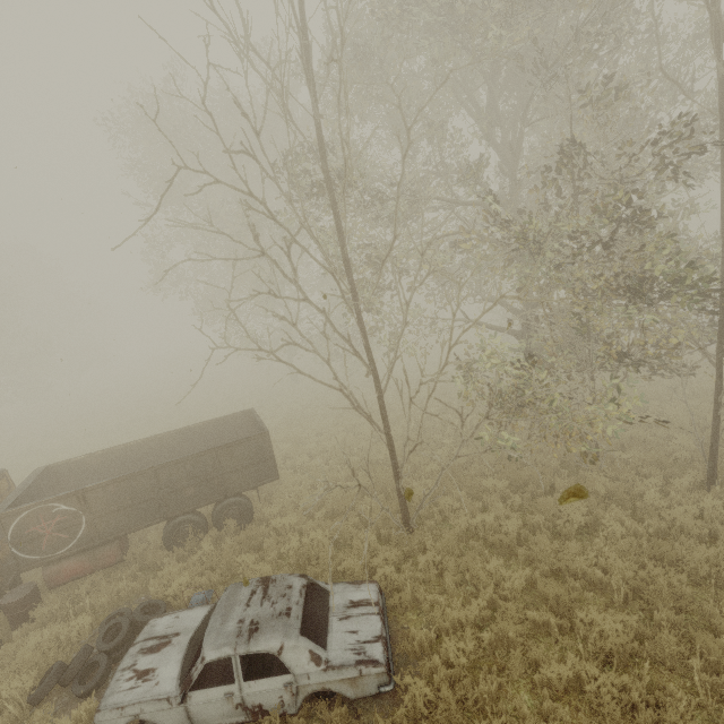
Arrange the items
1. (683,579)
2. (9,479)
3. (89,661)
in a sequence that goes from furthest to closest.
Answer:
(9,479)
(89,661)
(683,579)

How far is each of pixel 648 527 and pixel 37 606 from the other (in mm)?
12863

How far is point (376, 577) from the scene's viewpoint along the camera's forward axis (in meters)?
7.11

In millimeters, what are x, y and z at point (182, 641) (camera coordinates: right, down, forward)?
(-2912, 4547, 5879)

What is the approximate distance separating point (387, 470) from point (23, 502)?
30.5 feet

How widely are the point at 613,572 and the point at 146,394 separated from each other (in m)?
31.3

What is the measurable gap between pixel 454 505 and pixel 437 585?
212 cm

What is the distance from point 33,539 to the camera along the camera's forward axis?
7.96m

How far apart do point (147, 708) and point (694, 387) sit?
17511 mm

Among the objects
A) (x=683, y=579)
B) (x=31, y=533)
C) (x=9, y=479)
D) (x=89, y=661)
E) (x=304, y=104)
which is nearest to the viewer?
(x=683, y=579)

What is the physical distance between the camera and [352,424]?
15141mm

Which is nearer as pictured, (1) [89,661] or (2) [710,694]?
(2) [710,694]

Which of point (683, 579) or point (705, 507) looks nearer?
point (683, 579)

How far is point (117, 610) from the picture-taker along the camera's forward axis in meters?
7.71

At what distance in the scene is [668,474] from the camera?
8938mm

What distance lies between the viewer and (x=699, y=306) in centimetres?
824

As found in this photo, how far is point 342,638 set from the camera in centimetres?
554

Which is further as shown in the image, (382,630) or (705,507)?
(705,507)

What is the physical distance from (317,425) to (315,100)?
1193 centimetres

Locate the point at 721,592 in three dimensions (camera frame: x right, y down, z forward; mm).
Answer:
(5740, 3679, 5785)

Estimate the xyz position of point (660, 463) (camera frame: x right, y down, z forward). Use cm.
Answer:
(755, 257, 917)

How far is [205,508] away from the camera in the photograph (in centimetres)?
1102
